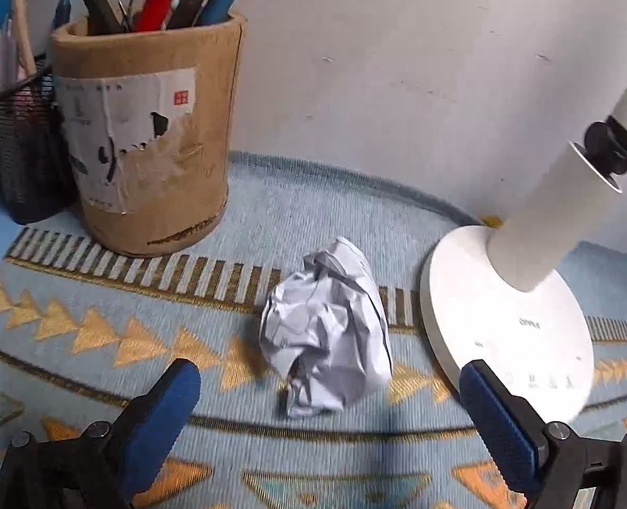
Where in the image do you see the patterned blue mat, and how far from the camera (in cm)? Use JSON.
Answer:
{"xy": [342, 507], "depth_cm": 10.6}

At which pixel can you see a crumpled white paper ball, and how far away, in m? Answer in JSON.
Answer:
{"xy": [326, 335], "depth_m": 0.116}

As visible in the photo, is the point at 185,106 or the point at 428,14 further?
the point at 428,14

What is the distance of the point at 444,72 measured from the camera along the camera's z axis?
0.545 ft

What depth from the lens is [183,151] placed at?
12.9 cm

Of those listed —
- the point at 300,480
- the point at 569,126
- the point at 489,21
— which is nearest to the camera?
the point at 300,480

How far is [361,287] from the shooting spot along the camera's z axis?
11.7cm

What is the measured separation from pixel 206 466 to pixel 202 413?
2.4 cm

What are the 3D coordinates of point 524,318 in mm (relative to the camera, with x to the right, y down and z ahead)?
(138, 40, 175)

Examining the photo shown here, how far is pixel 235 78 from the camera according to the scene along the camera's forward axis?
0.435 ft

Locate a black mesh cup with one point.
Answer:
[23,157]

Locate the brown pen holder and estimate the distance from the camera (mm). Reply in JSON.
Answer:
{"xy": [148, 141], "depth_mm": 115}

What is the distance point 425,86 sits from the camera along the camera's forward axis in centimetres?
17.6

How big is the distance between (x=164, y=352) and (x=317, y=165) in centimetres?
16.0

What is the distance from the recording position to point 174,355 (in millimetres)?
136

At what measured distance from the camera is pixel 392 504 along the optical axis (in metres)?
0.109

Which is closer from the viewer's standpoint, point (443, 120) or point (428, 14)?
point (428, 14)

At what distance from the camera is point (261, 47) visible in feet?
0.536

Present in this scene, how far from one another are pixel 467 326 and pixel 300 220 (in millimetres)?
122

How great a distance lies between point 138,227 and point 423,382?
6.65 inches

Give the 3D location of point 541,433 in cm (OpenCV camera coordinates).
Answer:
(5.9, 4.6, 5.8)
